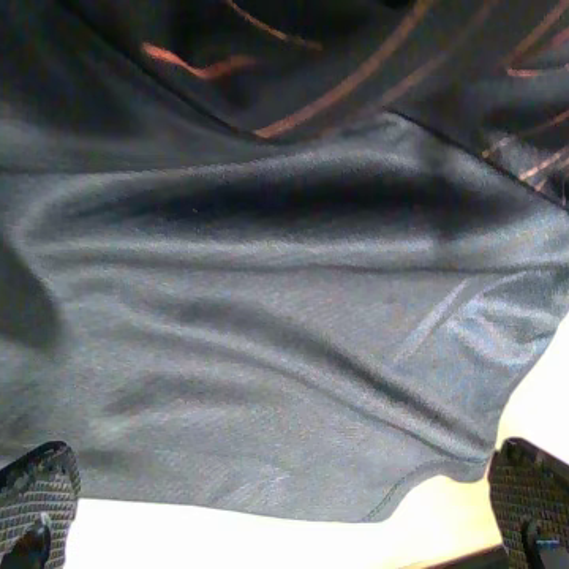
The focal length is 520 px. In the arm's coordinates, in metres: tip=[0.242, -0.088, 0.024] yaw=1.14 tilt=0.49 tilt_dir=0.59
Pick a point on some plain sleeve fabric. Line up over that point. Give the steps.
Plain sleeve fabric: at (248, 331)
Spot straight below the gripper: (215, 331)
Gap right in the picture ≈ 0.008 m
Gap up in the picture ≈ -0.003 m
Picture right, in the arm's axes = (cos(yaw), sin(yaw)) = (cos(1.14), sin(1.14)) = (0.418, 0.909)
Picture up, in the arm's axes = (-sin(yaw), cos(yaw)) = (-0.909, 0.418)
Move = gap right × picture right + gap up × picture up = 0.008 × (0.418, 0.909) + (-0.003) × (-0.909, 0.418) = (0.006, 0.006) m
Goal = tip + move = (0.242, -0.088) + (0.006, 0.006) = (0.248, -0.082) m
Length of the move = √(0.006² + 0.006²) = 0.008 m
Lined up before moving (within 0.02 m)? 0.008 < 0.02, so yes
